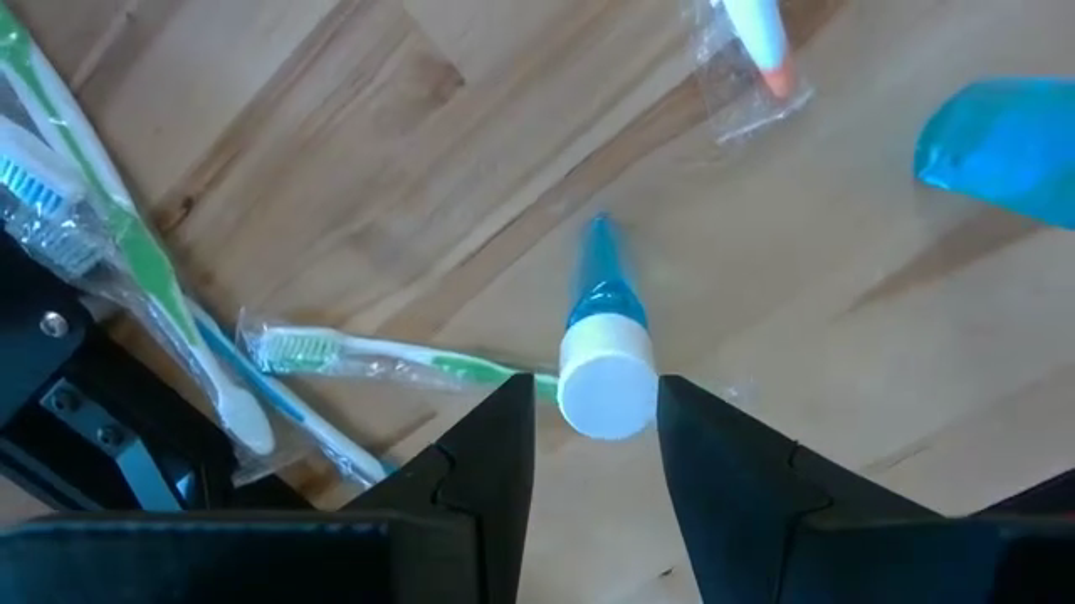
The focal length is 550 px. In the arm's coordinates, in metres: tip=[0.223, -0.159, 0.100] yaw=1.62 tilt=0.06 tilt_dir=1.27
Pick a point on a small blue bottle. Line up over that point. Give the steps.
Small blue bottle: pixel (603, 358)
Going straight down, the gripper lands at: (591, 400)
Error right in the picture ≈ 0.002 m
Error up in the picture ≈ 0.009 m
Picture right, in the arm's axes = (cos(yaw), sin(yaw)) = (cos(1.62), sin(1.62)) = (-0.049, 0.999)
Picture up, in the arm's axes = (-sin(yaw), cos(yaw)) = (-0.999, -0.049)
Move = error right · picture right + error up · picture up = 0.002 · (-0.049, 0.999) + 0.009 · (-0.999, -0.049) = (-0.009, 0.002) m
Target = tip + move = (0.223, -0.159) + (-0.009, 0.002) = (0.214, -0.157) m
Distance to move = √((-0.009)² + 0.002²) = 0.009 m
Already lined up (within 0.02 m)? 0.009 < 0.02, so yes
